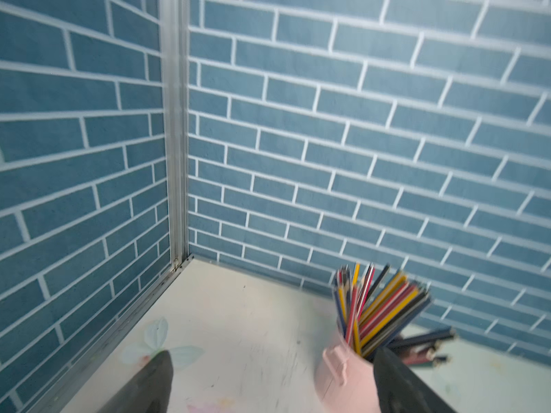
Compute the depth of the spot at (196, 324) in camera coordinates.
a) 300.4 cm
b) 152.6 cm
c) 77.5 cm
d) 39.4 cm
d) 39.4 cm
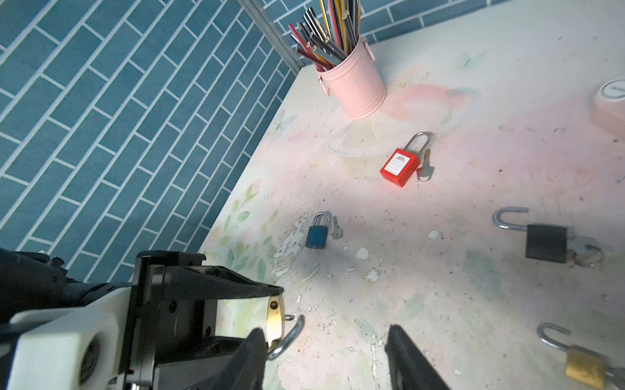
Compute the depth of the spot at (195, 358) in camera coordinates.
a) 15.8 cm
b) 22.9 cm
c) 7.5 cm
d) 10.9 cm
a) 15.8 cm
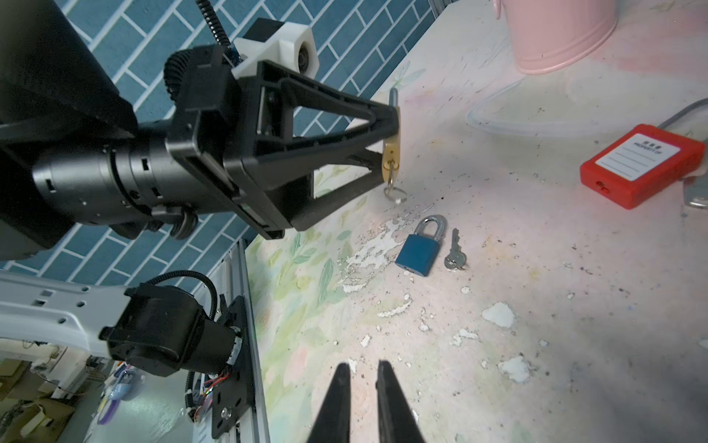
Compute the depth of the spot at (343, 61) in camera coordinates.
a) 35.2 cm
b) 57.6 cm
b) 57.6 cm
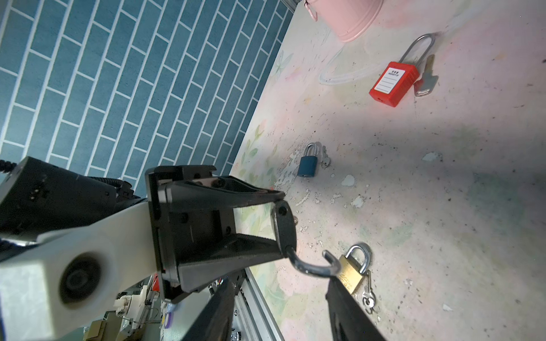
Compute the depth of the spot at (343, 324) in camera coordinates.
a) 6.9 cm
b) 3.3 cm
a) 6.9 cm
